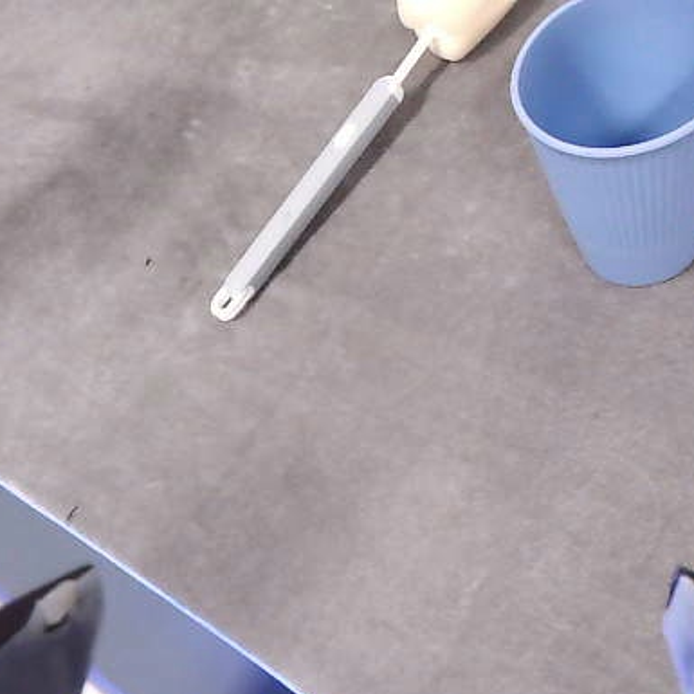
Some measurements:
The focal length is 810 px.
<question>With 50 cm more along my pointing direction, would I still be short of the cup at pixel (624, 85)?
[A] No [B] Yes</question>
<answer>[A] No</answer>
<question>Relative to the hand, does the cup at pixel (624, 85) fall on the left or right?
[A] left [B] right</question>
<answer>[B] right</answer>
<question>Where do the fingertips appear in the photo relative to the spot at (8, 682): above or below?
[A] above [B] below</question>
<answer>[A] above</answer>
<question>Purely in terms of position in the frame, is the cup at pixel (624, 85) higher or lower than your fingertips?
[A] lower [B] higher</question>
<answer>[B] higher</answer>
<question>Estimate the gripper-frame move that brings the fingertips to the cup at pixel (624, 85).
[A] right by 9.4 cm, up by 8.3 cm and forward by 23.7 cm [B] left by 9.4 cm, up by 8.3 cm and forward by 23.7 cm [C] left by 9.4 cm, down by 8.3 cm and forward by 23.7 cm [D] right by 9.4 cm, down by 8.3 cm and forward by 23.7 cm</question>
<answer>[A] right by 9.4 cm, up by 8.3 cm and forward by 23.7 cm</answer>
